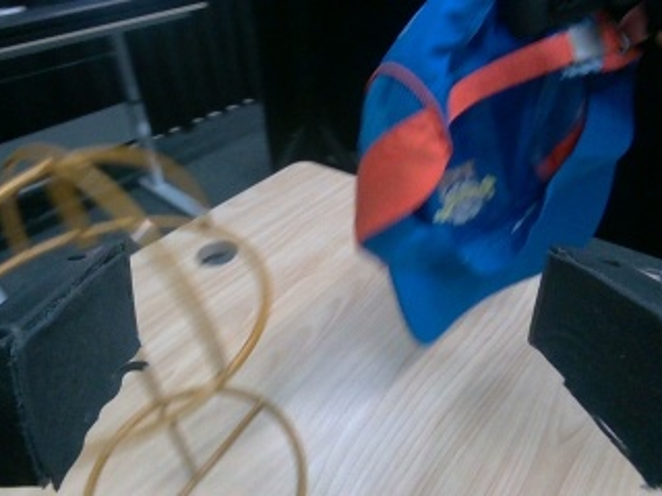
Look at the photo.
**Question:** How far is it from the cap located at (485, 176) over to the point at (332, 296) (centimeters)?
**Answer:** 22.1 cm.

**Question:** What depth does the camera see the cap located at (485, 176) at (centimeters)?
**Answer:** 30.1 cm.

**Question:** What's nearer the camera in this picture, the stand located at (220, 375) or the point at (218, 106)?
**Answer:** The stand located at (220, 375).

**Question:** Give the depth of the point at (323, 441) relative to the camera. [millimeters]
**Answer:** 344 mm.

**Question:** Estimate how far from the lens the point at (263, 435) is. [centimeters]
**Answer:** 34.7 cm.

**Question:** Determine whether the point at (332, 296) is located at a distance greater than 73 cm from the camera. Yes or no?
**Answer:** No.

